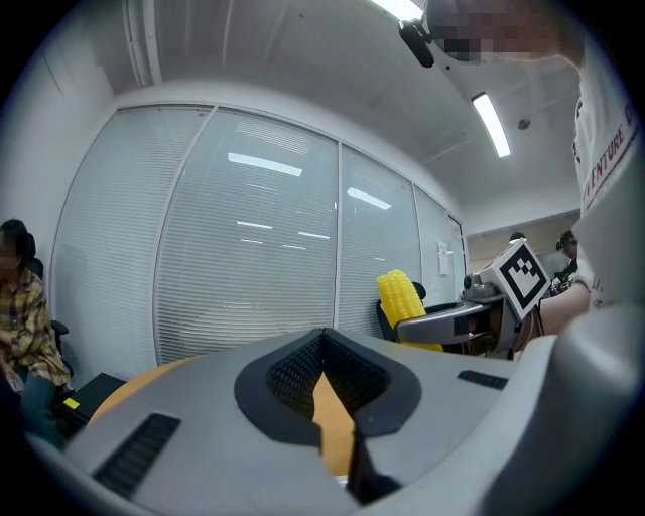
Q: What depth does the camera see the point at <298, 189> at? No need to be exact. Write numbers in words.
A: nine hundred seventy-two millimetres
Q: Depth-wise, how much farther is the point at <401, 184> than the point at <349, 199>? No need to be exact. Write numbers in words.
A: four hundred one millimetres
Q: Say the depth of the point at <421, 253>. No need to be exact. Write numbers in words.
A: one thousand five hundred sixteen millimetres
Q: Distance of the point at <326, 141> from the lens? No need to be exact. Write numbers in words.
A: one thousand one hundred forty-eight millimetres
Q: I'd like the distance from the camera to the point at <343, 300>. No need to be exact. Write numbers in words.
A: nine hundred ninety-six millimetres
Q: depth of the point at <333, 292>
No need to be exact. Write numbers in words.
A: nine hundred eighty-one millimetres
